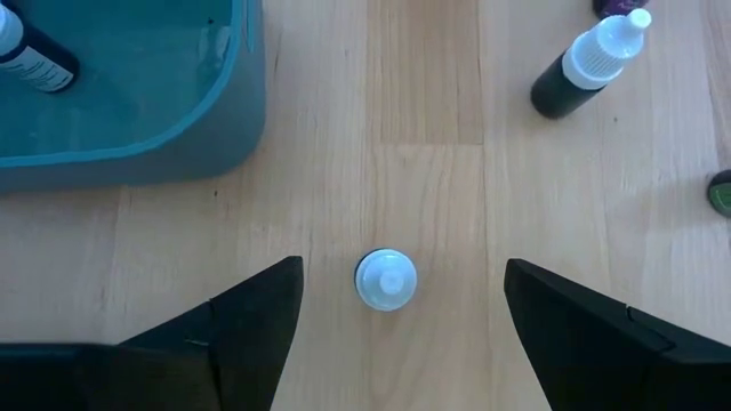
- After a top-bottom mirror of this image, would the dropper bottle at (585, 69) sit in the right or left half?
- right
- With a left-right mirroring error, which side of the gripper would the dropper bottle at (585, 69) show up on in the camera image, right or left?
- left
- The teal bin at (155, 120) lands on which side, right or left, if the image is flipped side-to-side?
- right
